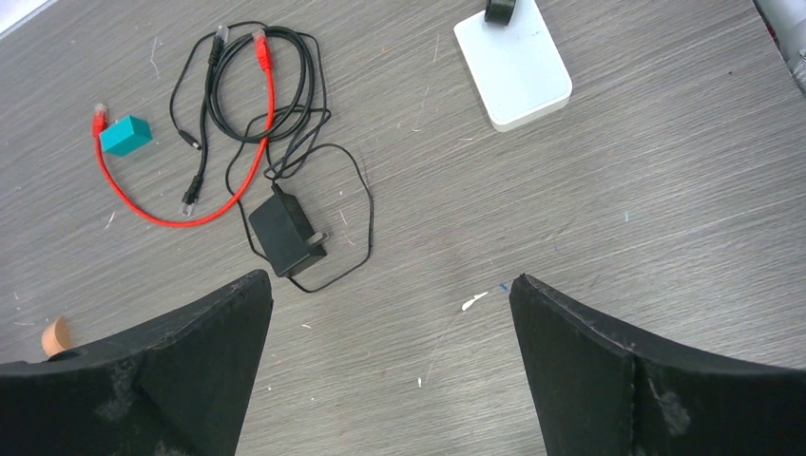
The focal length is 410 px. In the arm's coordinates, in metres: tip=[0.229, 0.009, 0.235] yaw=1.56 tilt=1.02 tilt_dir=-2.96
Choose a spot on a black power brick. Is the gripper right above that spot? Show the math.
Black power brick: at (289, 239)
Going straight down, the gripper lands at: (471, 280)
Gap right in the image ≈ -0.164 m
Gap up in the image ≈ 0.039 m
Image right, in the arm's axes = (cos(yaw), sin(yaw)) = (cos(1.56), sin(1.56)) = (0.011, 1.000)
Image up, in the arm's axes = (-sin(yaw), cos(yaw)) = (-1.000, 0.011)
Move = gap right × image right + gap up × image up = -0.164 × (0.011, 1.000) + 0.039 × (-1.000, 0.011) = (-0.041, -0.164) m
Target = tip + move = (0.229, 0.009) + (-0.041, -0.164) = (0.188, -0.155) m
Distance to move = √((-0.041)² + (-0.164)²) = 0.169 m
Lined up (within 0.02 m)? 0.169 ≥ 0.02, so no
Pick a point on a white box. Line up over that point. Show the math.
White box: at (519, 71)
Going straight down, the gripper lands at: (471, 280)
Gap right in the image ≈ 0.048 m
Gap up in the image ≈ 0.175 m
Image right, in the arm's axes = (cos(yaw), sin(yaw)) = (cos(1.56), sin(1.56)) = (0.011, 1.000)
Image up, in the arm's axes = (-sin(yaw), cos(yaw)) = (-1.000, 0.011)
Move = gap right × image right + gap up × image up = 0.048 × (0.011, 1.000) + 0.175 × (-1.000, 0.011) = (-0.174, 0.050) m
Target = tip + move = (0.229, 0.009) + (-0.174, 0.050) = (0.055, 0.059) m
Distance to move = √((-0.174)² + 0.050²) = 0.181 m
Lined up already (within 0.02 m)? 0.181 ≥ 0.02, so no
